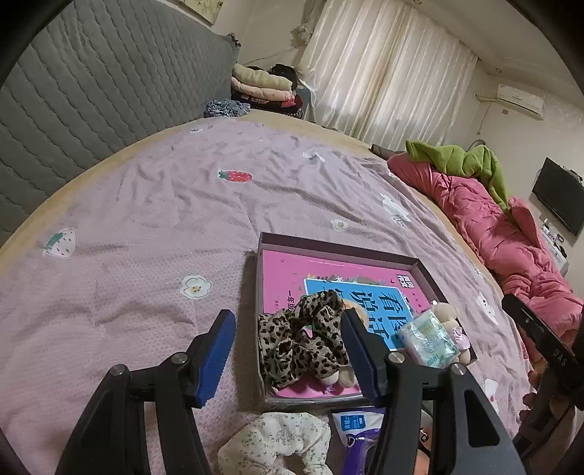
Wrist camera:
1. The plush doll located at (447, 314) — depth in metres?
0.259 metres
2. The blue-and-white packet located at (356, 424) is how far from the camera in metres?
0.146 metres
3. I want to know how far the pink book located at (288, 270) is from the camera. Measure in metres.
0.308 metres
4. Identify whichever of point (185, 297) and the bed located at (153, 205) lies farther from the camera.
The bed located at (153, 205)
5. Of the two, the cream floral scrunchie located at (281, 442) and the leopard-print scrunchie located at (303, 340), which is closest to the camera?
The cream floral scrunchie
